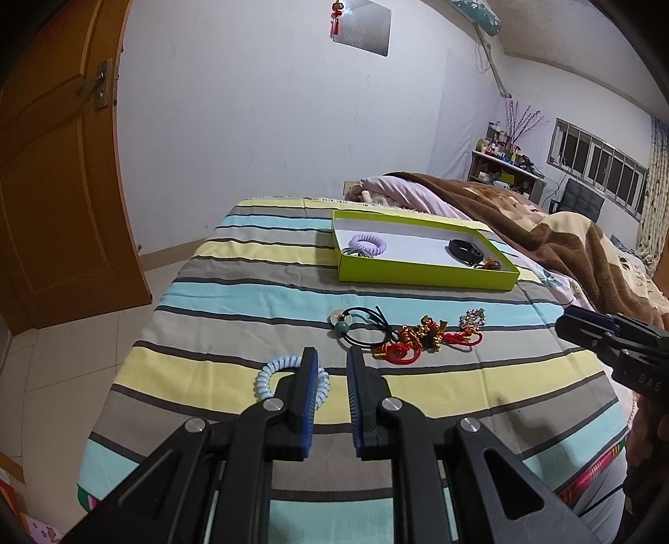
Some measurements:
Operator: Report the depth value at the point at x=453, y=324. Reply in plain English.
Robot: Maybe 10.1 inches.
Operator: Report the depth value at the point at x=315, y=204. Reply in plain English.
Robot: Maybe 19.8 inches.
Operator: Report the depth value at the point at x=483, y=201. Reply in plain English.
Robot: Maybe 30.0 inches.
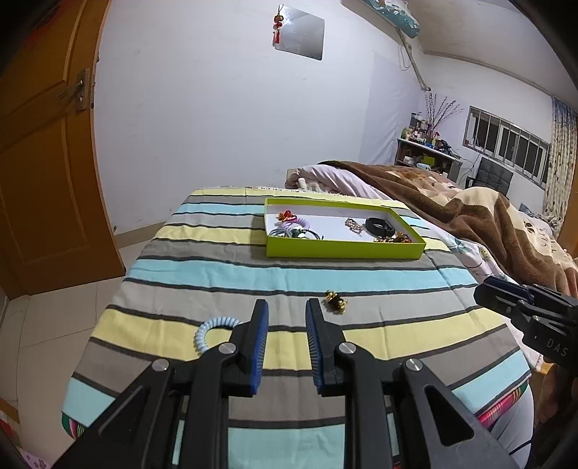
Operator: Report the depth value at the point at x=260, y=283. Reply in plain English.
Robot: Maybe 10.7 inches.
Operator: Report the depth value at the point at x=279, y=155. Reply in plain English.
Robot: Maybe 56.9 inches.
Operator: Report the depth value at the point at x=413, y=130. Reply in plain English.
Robot: Maybe 80.1 inches.
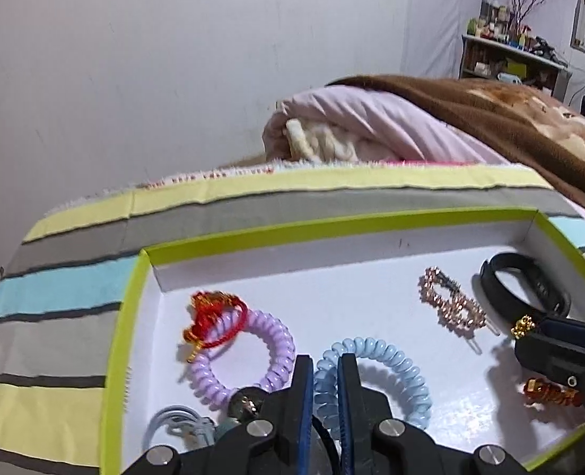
Operator: Report the depth value at the point at x=552, y=227. Reply in plain English.
Robot: Maybe 7.2 inches.
Operator: Report the depth value at the point at x=91, y=245. Reply in plain English.
Robot: Maybe 9.2 inches.
Operator: Report the depth value at the point at x=441, y=11. Reply in plain English.
Robot: Maybe 57.7 inches.
